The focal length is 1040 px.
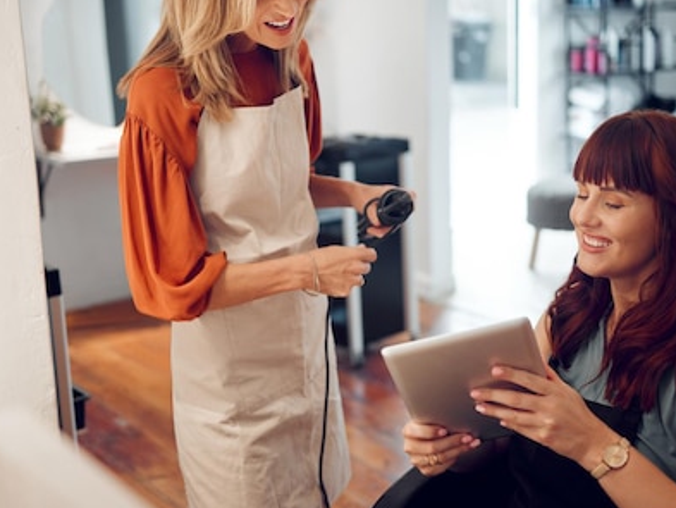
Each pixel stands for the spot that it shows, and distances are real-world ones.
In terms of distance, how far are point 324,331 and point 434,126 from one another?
9.00 ft

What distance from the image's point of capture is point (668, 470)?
1282 mm

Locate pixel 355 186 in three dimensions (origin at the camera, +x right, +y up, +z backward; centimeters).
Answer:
(3, 11, -172)

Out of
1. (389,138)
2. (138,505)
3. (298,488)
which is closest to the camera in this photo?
(138,505)

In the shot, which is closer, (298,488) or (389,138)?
(298,488)

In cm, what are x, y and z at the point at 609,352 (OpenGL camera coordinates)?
(36, -13, -137)

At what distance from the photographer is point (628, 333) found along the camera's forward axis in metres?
1.34

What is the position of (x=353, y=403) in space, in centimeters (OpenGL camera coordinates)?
(5, -48, -336)

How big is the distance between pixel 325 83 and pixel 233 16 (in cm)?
325

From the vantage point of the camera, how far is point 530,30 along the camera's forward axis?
629cm

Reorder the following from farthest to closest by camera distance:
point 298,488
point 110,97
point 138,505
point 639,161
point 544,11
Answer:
point 544,11
point 110,97
point 298,488
point 639,161
point 138,505

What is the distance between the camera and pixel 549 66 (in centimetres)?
640

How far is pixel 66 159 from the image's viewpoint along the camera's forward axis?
13.0ft

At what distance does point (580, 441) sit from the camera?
123 cm

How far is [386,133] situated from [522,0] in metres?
2.29

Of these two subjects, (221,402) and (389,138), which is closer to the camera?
(221,402)

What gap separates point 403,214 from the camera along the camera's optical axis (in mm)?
1645

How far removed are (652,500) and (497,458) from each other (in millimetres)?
349

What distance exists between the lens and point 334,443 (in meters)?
1.66

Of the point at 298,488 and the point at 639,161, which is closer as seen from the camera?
the point at 639,161

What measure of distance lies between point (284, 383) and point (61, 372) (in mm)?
323

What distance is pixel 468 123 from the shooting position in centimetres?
841

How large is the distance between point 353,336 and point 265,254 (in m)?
2.20
